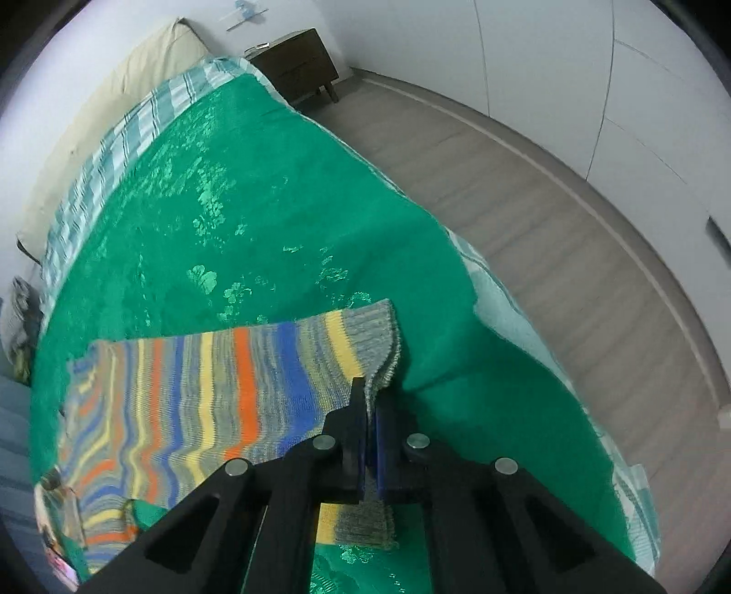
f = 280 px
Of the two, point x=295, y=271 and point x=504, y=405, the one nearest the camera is point x=504, y=405.
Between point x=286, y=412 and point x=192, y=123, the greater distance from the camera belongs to point x=192, y=123.
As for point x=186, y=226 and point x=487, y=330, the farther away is point x=186, y=226.
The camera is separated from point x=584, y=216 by 58.7 cm.
